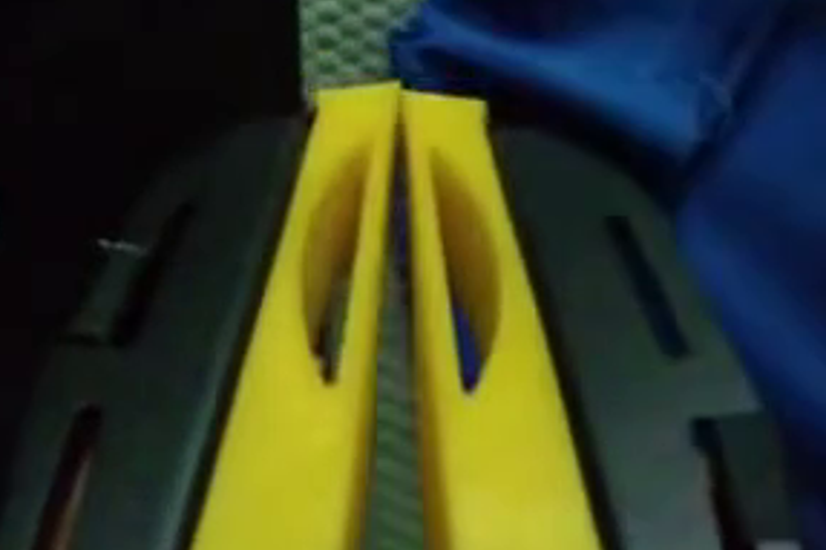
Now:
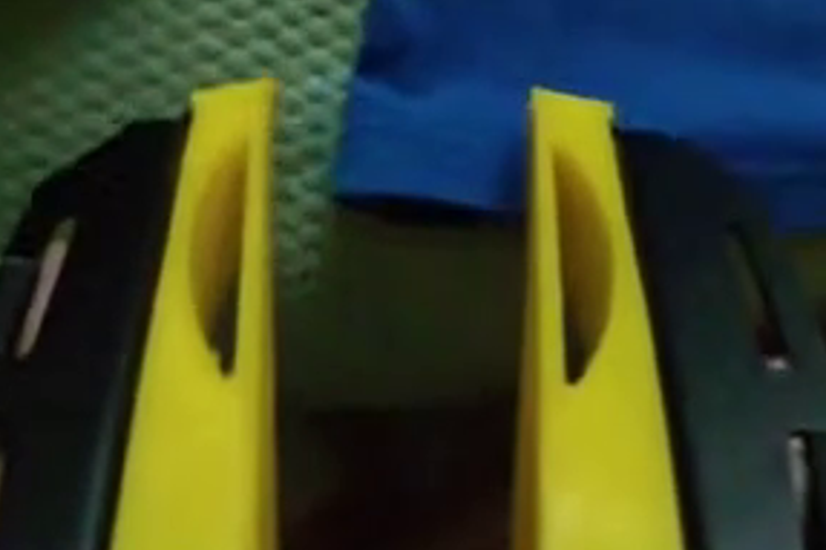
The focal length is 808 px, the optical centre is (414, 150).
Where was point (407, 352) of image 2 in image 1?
out of view
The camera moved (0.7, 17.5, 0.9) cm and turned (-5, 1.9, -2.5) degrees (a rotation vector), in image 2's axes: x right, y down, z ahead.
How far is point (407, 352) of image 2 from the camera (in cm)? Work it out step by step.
In image 1: out of view, so can't triangulate
Depth ≈ 31.0 cm
